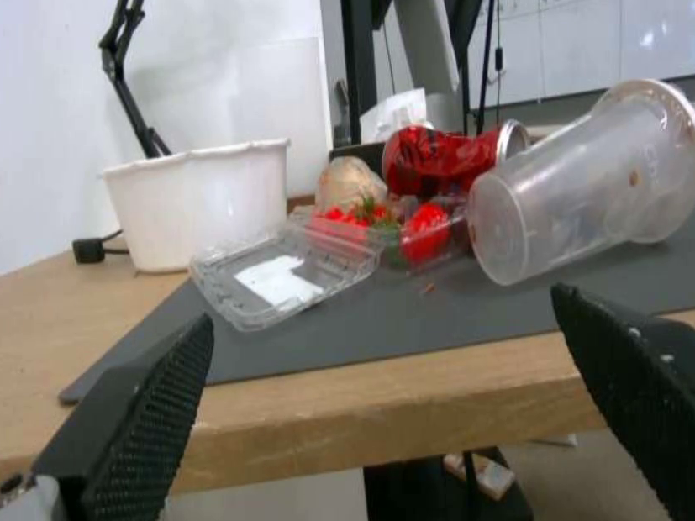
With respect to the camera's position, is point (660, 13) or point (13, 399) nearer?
point (13, 399)

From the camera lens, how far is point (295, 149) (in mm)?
755

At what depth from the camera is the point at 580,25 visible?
247.1cm

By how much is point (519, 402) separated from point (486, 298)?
0.088 m

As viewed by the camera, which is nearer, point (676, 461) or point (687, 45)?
point (676, 461)

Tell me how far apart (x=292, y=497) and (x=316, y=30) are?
0.743 meters

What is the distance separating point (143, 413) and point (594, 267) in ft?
0.905

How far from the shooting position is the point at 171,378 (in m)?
0.090

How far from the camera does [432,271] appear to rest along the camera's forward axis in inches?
12.22

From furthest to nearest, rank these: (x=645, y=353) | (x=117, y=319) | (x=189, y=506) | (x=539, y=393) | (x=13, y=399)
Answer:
(x=189, y=506) > (x=117, y=319) > (x=13, y=399) > (x=539, y=393) > (x=645, y=353)

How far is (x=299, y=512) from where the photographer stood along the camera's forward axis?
0.928 m

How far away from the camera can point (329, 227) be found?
1.172 feet

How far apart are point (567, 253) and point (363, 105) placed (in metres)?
0.741

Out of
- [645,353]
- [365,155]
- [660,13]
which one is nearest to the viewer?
[645,353]

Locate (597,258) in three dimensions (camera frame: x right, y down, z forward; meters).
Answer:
(0.172, -0.001, 0.280)

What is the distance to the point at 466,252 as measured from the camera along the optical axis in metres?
0.332

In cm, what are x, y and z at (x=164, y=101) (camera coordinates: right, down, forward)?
(-34.0, -22.2, 77.0)

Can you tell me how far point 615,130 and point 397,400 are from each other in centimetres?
20.0

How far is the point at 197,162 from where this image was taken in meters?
0.405

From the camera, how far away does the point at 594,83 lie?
2.529 m

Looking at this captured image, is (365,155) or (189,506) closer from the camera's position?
(365,155)

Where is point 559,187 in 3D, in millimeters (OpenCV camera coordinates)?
(125, -32, 242)

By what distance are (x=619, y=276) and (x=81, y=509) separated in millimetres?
282
